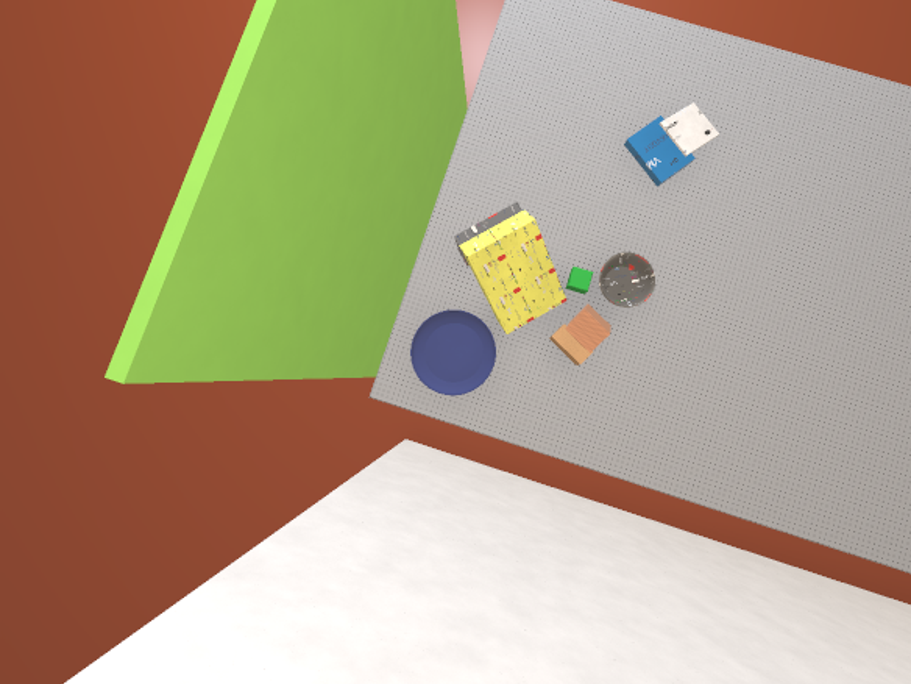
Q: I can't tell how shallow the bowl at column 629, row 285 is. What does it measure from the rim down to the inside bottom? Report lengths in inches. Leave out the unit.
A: 1.6
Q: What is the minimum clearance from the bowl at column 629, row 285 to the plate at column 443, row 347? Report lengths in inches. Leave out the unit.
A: 8.1
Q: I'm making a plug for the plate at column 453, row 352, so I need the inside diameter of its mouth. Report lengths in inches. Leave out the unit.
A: 5.8
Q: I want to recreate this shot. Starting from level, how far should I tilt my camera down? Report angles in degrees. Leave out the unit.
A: 84
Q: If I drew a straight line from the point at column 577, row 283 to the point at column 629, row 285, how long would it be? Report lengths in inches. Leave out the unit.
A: 4.1
